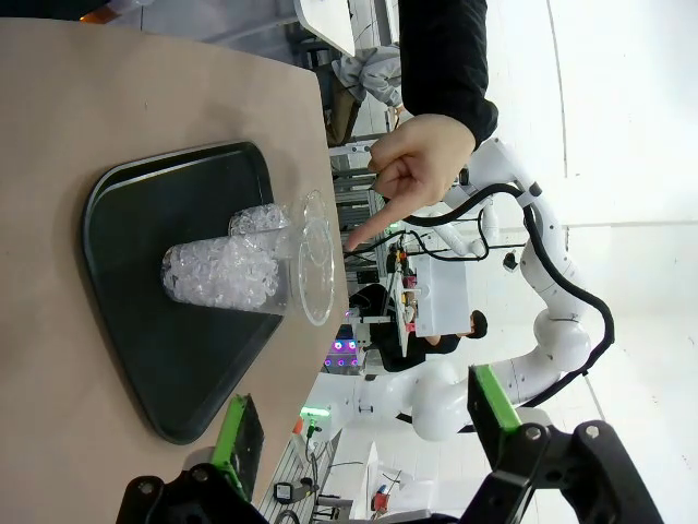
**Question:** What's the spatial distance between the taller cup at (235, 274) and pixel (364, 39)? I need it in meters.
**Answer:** Best guess: 3.385 m.

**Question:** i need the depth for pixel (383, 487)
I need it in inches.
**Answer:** 49.0 in, roughly.

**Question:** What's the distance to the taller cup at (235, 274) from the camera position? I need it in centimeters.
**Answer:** Around 31.3 cm.

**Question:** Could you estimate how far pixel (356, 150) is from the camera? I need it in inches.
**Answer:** About 85.0 in.

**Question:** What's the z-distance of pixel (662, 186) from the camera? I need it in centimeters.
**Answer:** Estimated at 309.4 cm.

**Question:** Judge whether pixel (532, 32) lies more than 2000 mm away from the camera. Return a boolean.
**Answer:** True

